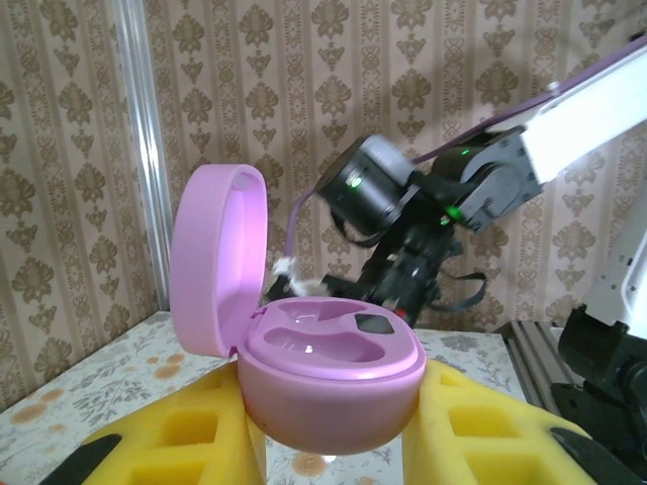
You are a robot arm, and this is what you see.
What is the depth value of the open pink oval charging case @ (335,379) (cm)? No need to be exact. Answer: 7
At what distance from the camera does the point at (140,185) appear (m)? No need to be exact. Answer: 0.83
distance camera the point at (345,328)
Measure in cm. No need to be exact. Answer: 9
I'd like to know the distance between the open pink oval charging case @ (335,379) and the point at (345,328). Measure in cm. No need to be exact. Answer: 2
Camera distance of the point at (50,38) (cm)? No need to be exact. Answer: 63
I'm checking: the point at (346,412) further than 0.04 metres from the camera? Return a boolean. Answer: true
